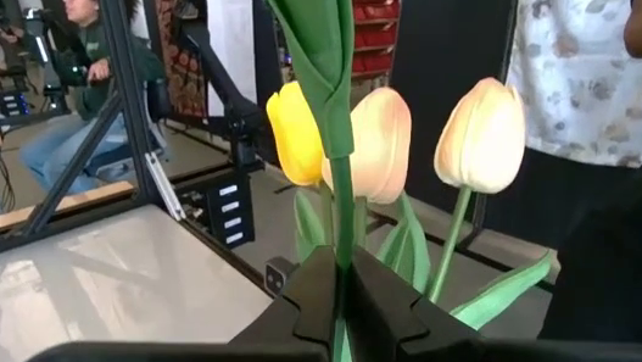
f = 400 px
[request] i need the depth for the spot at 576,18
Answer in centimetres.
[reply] The camera is separated from the spot at 576,18 by 169.9 centimetres.
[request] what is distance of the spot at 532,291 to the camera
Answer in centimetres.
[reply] In this image, the depth of the spot at 532,291 is roughly 182.1 centimetres.
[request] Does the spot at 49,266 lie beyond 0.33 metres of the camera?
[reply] yes
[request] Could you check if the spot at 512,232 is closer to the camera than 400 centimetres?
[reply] yes
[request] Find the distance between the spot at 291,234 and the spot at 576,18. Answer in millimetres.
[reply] Going straight from the spot at 291,234 to the spot at 576,18 covers 1691 millimetres.
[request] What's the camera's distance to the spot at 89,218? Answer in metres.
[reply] The camera sees the spot at 89,218 at a depth of 0.734 metres.
